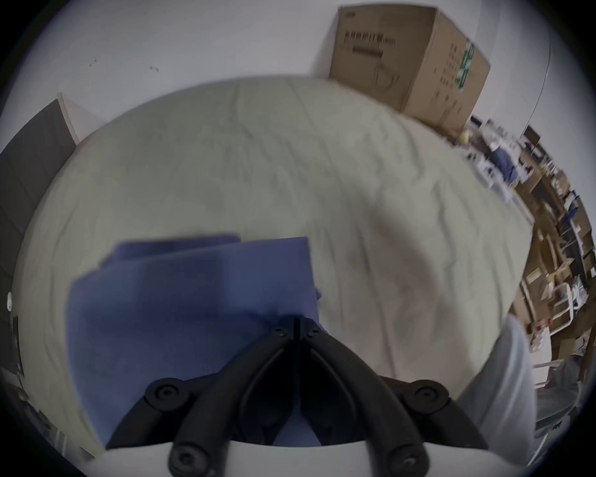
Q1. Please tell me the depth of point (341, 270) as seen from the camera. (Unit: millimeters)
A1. Looks like 155 millimeters.

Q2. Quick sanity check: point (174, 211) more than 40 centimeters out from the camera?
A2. nope

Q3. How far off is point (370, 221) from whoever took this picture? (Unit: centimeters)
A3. It's 18.1 centimeters away.

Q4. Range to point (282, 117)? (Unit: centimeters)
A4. It's 29.8 centimeters away.

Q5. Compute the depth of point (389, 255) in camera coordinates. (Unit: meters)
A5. Point (389, 255) sits about 0.167 meters away.

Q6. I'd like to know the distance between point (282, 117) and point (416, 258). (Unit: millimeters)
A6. It comes to 320 millimeters.

